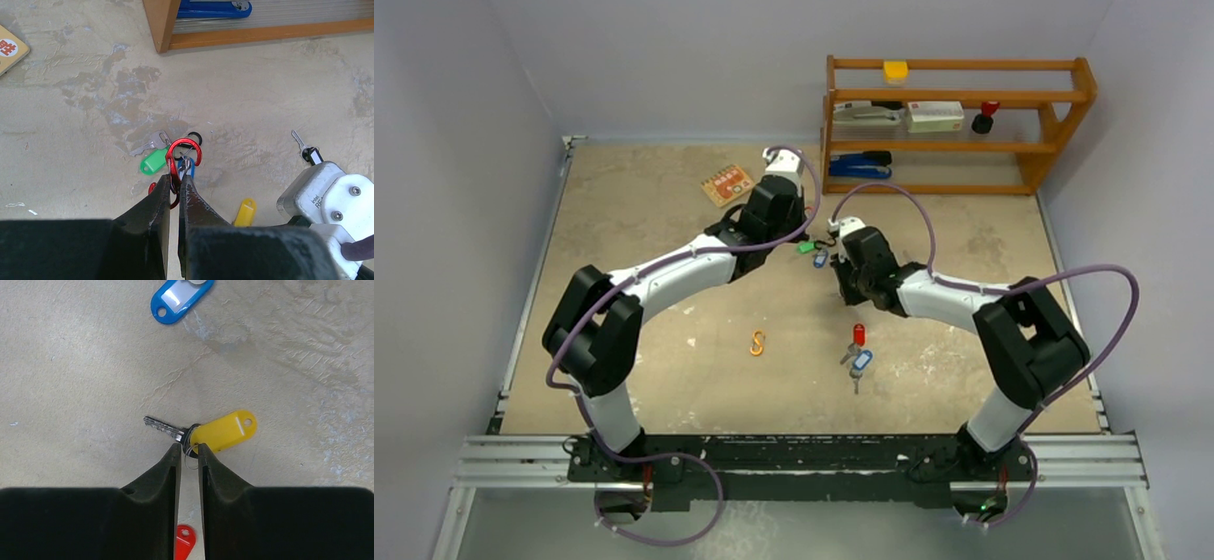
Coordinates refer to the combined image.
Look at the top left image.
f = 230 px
From the camera, pixel (237, 100) is more distant than the blue tag near (188, 169) by 5.5 centimetres.
In the depth comparison of pixel (188, 190) and the green-tagged key near (153, 162), the closer one is pixel (188, 190).
Seen from the camera, pixel (26, 13) lies at a depth of 28.5 centimetres.
Seen from the camera, pixel (65, 159) lies at a depth of 26.3 centimetres.
Between pixel (175, 231) and the green-tagged key near (153, 162), the distance is 25.0 centimetres.
In camera coordinates, pixel (175, 231) has a depth of 3.9 centimetres.
